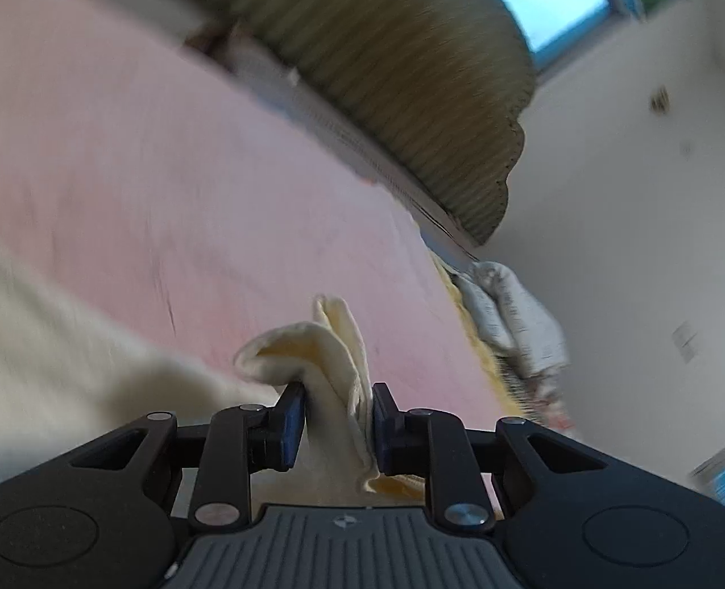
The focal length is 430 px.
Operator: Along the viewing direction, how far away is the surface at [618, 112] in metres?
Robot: 1.95 m
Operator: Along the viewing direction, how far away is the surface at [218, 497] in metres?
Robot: 0.06 m
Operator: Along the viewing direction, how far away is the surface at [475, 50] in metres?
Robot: 1.44 m
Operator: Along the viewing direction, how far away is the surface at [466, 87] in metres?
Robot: 1.57 m
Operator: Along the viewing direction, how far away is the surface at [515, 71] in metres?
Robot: 1.57 m
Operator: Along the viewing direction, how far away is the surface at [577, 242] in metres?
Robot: 2.18 m
